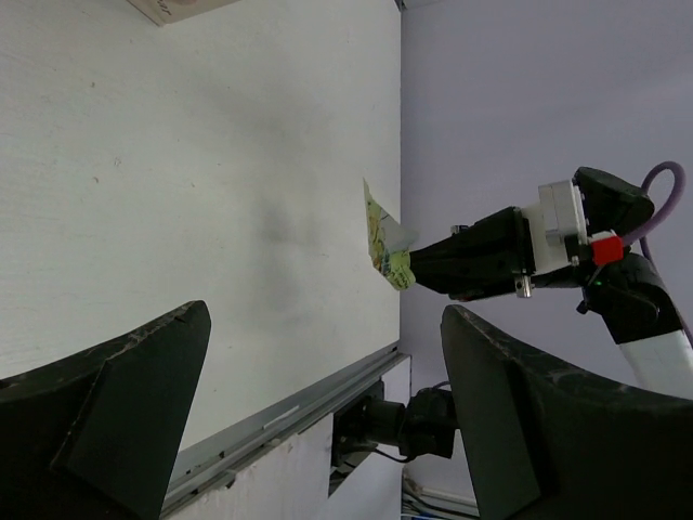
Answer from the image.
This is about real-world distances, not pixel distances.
Q: How far apart, point to point, are the spot at <350, 456> and the spot at <587, 285>?
A: 40.2 centimeters
Q: The spot at <587, 285> is how far from the camera?
A: 40.1 centimeters
Q: Are the camera and the spot at <187, 50> more than 50 centimeters apart?
A: no
Q: The spot at <41, 17> vs the spot at <288, 356>, which is nearer the lens?
A: the spot at <41, 17>
